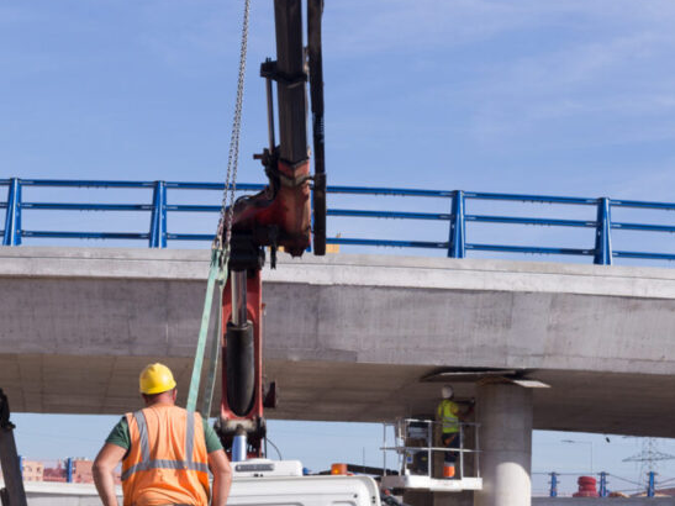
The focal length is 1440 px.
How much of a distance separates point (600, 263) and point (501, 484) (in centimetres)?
468

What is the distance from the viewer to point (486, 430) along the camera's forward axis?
24.8 meters

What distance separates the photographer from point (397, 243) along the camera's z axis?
73.6 ft

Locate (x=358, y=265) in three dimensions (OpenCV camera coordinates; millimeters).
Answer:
(319, 202, 22194)

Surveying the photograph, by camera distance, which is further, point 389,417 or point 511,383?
point 389,417

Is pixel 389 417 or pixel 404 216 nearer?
pixel 404 216

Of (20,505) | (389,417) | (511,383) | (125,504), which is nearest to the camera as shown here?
(125,504)

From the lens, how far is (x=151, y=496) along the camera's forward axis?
7.49 m

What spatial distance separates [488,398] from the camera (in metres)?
24.5

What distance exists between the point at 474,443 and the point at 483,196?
5157 millimetres

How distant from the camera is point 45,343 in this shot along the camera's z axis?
72.8 feet

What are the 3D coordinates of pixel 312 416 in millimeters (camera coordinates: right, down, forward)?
(-488, 3241, 28515)

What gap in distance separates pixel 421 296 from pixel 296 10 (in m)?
7.66

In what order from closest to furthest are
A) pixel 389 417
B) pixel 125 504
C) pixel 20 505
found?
pixel 125 504 < pixel 20 505 < pixel 389 417

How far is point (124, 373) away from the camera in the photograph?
2386cm

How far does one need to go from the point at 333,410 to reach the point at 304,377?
3.88 m

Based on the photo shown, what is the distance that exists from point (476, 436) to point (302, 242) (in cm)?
897

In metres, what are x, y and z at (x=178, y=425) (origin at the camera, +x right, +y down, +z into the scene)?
(-0.85, 0.92, 7.68)

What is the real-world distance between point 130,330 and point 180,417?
14.6 meters

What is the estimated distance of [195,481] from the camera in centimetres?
766

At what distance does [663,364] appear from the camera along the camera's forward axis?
22942 mm

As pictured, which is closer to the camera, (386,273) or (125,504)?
(125,504)

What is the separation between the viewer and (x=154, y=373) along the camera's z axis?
7.72m
